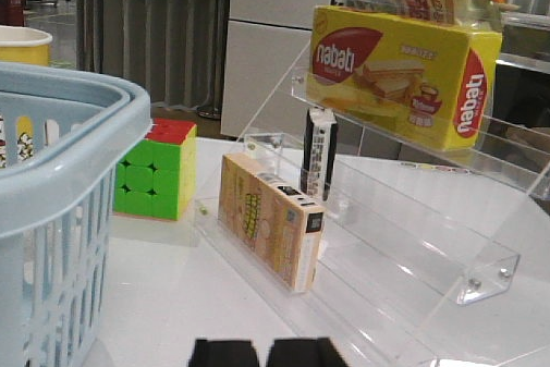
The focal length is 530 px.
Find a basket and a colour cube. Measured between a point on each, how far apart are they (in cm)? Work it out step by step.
Basket: pixel (19, 204), depth ≈ 19.0 cm
Colour cube: pixel (157, 166), depth ≈ 57.1 cm
Offset in the image plane ≈ 6.5 cm
Depth offset = 57.1 − 19.0 = 38.1 cm
Total distance = √(offset in the image plane² + depth offset²) = √(6.5² + 38.1²) = 38.7 cm
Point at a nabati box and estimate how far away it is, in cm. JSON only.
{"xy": [399, 68], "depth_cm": 45.4}
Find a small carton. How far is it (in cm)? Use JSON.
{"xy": [268, 217], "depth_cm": 49.6}
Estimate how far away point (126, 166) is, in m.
0.575
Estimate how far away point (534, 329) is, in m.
0.482
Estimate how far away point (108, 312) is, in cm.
43.9
